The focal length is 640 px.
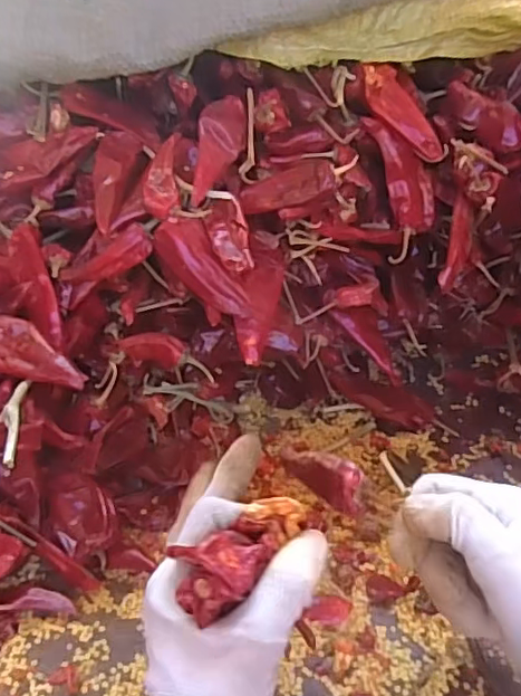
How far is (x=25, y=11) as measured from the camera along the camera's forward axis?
42.2 centimetres

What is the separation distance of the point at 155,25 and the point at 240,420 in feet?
0.981

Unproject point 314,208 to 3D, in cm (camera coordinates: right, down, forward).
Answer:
(3.7, -9.7, 44.1)

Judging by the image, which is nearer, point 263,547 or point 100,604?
point 263,547

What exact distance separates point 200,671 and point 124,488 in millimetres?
208

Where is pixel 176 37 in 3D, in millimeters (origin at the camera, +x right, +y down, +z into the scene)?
(-57, -213, 437)

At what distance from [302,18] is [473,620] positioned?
388mm

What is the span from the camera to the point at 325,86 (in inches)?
18.59

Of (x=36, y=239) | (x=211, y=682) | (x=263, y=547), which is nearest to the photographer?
(x=211, y=682)

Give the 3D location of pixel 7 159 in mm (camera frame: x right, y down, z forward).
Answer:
(-189, -141, 481)

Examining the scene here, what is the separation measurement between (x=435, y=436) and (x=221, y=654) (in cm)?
28.0

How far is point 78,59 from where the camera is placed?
0.438m

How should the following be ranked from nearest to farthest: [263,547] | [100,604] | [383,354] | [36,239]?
1. [263,547]
2. [100,604]
3. [36,239]
4. [383,354]

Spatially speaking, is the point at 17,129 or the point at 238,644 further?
the point at 17,129

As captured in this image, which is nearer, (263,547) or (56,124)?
(263,547)

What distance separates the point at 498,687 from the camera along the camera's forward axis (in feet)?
1.178

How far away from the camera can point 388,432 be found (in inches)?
20.01

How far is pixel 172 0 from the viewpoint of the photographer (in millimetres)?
430

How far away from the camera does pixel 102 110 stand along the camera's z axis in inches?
18.97

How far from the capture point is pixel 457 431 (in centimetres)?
50.4

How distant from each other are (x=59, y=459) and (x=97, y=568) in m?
0.091

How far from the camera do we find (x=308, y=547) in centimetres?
30.4

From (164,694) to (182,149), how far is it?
1.141 ft
